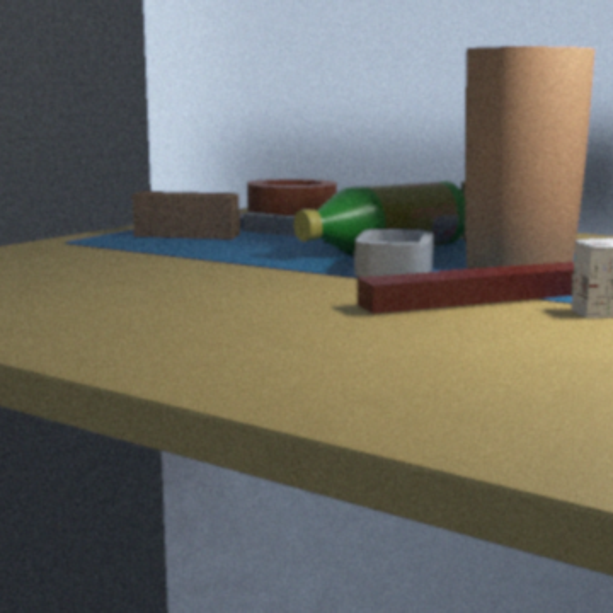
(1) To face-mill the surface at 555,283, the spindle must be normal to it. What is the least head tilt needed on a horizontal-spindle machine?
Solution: 0 deg
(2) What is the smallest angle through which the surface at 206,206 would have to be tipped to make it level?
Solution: 90 deg
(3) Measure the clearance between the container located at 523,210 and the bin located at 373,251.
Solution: 0.031m
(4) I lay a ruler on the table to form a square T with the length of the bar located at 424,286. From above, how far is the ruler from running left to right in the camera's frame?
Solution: 70 deg
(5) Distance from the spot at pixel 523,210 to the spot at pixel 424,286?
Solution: 0.160m
